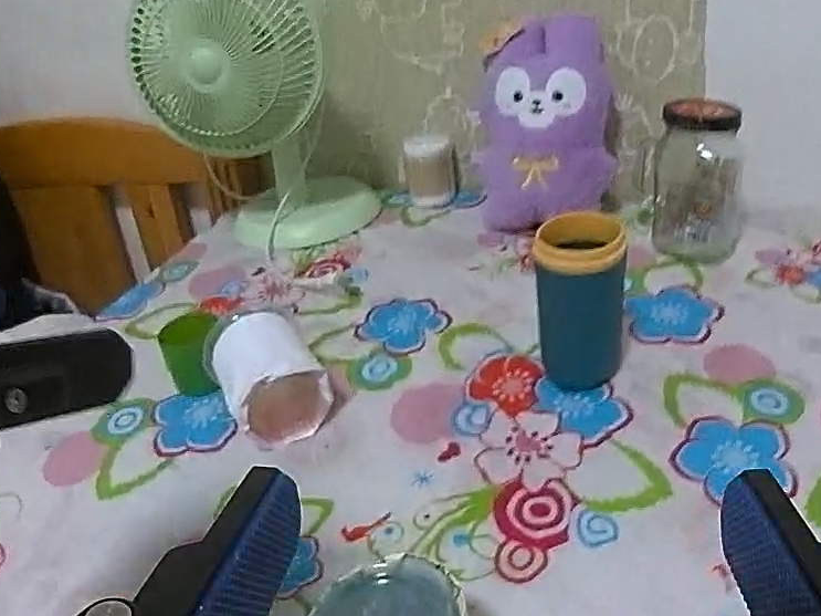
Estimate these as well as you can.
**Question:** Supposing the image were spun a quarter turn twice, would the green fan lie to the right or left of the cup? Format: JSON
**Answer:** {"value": "right"}

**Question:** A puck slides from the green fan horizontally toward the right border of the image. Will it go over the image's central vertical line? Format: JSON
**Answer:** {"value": "yes"}

